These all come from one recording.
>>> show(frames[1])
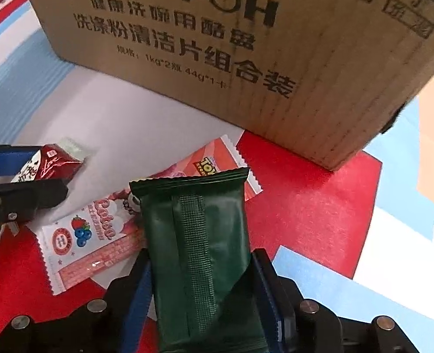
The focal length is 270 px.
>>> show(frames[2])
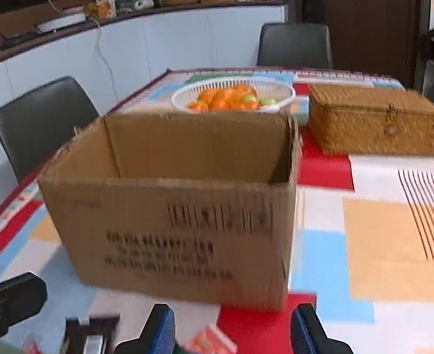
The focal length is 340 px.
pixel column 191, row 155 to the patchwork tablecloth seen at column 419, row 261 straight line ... 11.9in
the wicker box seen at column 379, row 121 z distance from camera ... 21.3in
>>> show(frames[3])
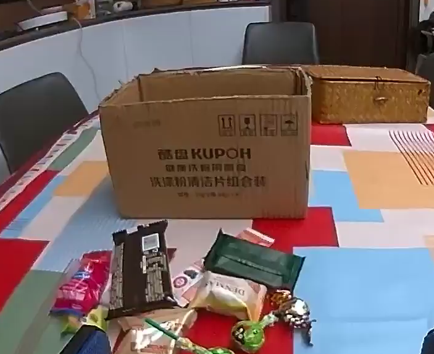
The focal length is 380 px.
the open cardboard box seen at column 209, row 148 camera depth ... 16.1in
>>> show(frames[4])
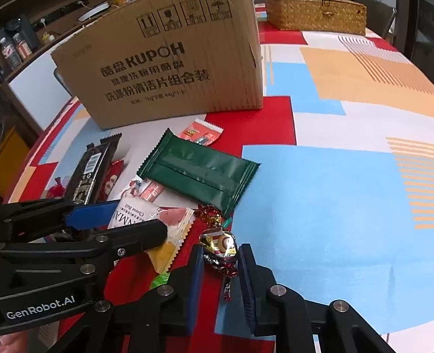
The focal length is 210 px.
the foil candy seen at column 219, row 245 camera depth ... 4.7in
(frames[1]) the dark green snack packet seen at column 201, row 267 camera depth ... 4.2in
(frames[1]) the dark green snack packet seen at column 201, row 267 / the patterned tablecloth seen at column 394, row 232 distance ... 5.0in
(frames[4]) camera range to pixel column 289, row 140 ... 7.3in
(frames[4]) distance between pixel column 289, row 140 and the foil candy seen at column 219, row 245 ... 4.7in
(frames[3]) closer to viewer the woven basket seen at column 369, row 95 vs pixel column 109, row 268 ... pixel column 109, row 268
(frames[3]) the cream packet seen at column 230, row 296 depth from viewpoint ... 11.8in
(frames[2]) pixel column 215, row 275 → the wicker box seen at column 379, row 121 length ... 16.6in
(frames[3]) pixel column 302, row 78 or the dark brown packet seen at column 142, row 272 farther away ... pixel column 302, row 78
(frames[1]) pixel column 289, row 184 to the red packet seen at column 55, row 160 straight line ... 5.1in
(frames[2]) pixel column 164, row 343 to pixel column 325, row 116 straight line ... 20.9in
